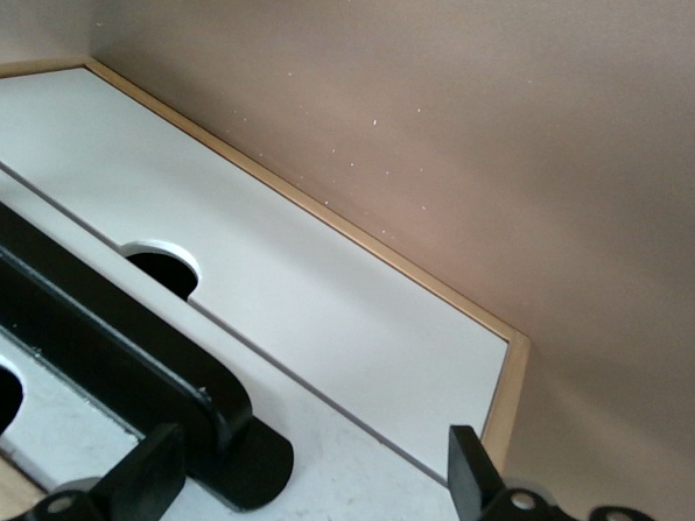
How much distance separates the camera from the spot at (325, 519)? (Unit: cm) Just the number.
=> 14.4
Tell me the depth offset from the spot at (153, 434) to the spot at (687, 343). (Unit: cm) Just the number.
=> 7.8
Taking depth into account, what's the distance between the spot at (153, 434) and the spot at (325, 519)? (Unit: cm) Just the number.
=> 6.1
Distance to the spot at (283, 199) exceeds distance to the spot at (370, 445) by how much? (Unit: cm) Just the number.
=> 9.5
how far is it the spot at (687, 343) to the spot at (370, 445)
(Unit: cm) Just the number.
=> 16.6
I need to know if the spot at (577, 206) is closer than 9 centimeters to the camera. (Y/N)
=> N.
Looking at this photo, what's the depth of the spot at (245, 91)? (Unit: cm) Just the number.
=> 25.8
Tell me the distance between the spot at (577, 206) and the spot at (283, 199). (Unit: cm) Just the number.
=> 15.4
